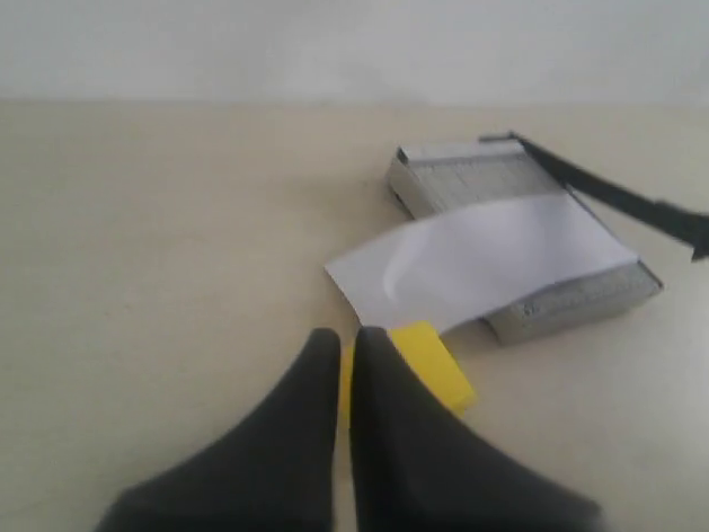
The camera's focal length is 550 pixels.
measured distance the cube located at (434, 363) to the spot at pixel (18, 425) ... 24.1 cm
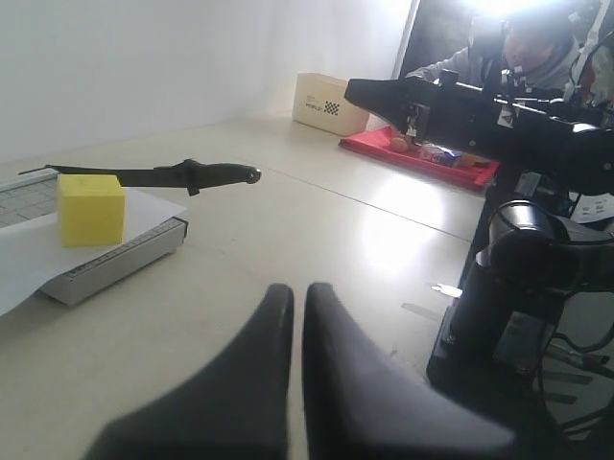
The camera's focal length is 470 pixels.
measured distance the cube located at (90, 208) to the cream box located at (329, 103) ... 97.2 cm
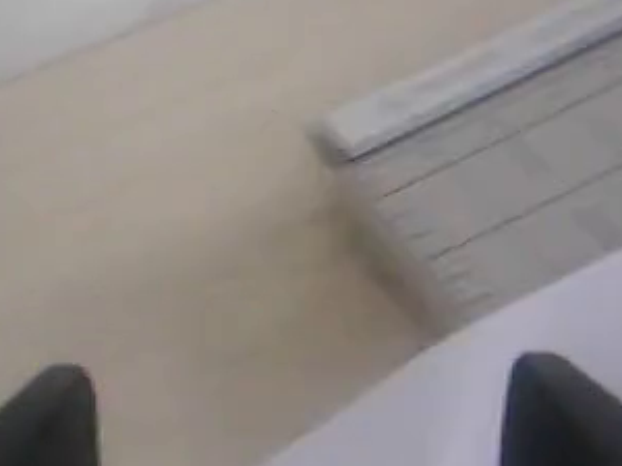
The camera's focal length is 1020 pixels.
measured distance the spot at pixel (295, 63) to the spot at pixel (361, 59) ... 2.9 cm
